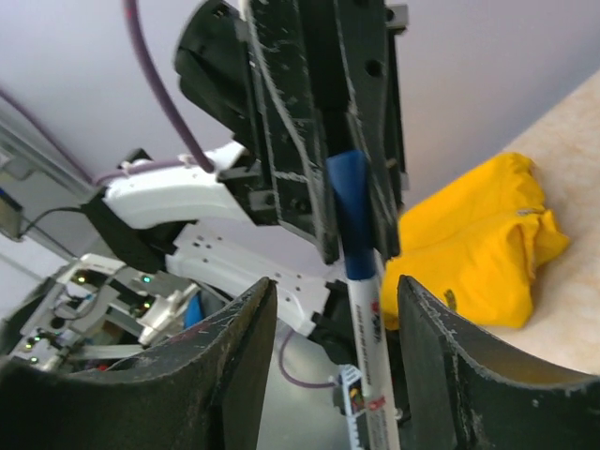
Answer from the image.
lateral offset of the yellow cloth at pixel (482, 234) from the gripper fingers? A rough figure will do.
right by 18 cm

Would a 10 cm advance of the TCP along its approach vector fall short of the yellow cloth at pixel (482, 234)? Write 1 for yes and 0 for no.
1

